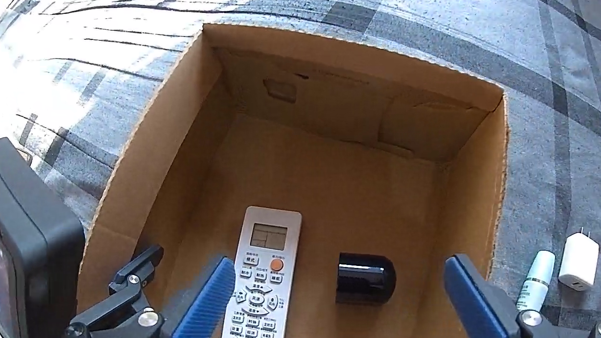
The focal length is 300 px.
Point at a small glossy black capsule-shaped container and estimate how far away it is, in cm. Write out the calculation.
Location: (365, 279)
Edge pixels: (336, 277), (396, 281)
Size in pixels = √((396 - 336)² + (281 - 277)²) = 60 px
True size ≈ 4.1 cm
Depth = focal length · true size / size in pixels = 300 · 4.1 / 60 = 20.5 cm
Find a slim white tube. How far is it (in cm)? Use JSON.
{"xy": [534, 280], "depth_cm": 21.6}
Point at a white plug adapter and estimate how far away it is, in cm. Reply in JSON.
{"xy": [578, 262], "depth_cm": 21.7}
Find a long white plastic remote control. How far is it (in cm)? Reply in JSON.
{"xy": [263, 290], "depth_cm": 20.1}
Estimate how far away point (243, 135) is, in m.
0.27
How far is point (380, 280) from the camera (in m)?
0.19
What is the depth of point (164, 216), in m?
0.20
